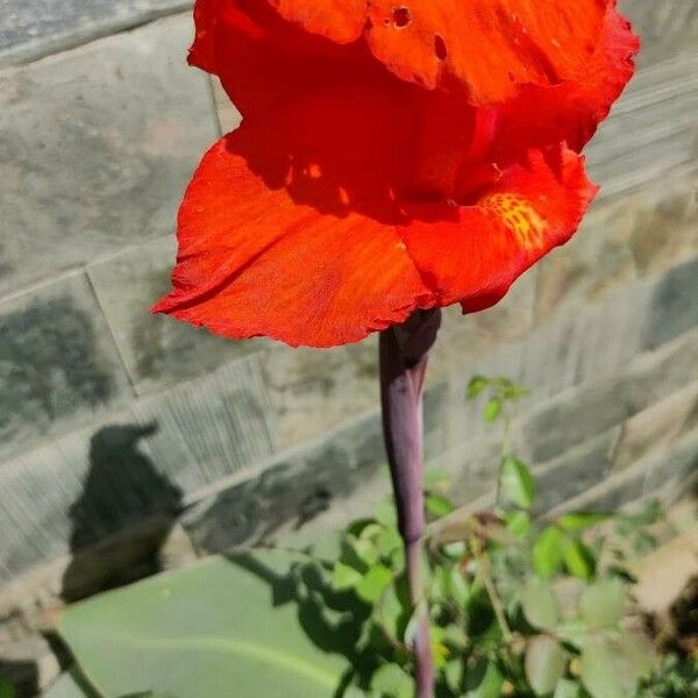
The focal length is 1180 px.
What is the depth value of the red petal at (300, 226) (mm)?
about 284 millimeters
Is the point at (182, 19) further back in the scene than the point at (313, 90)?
yes
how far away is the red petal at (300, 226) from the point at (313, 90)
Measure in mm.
about 32 millimeters
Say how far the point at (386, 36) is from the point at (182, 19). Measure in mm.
about 143 millimeters
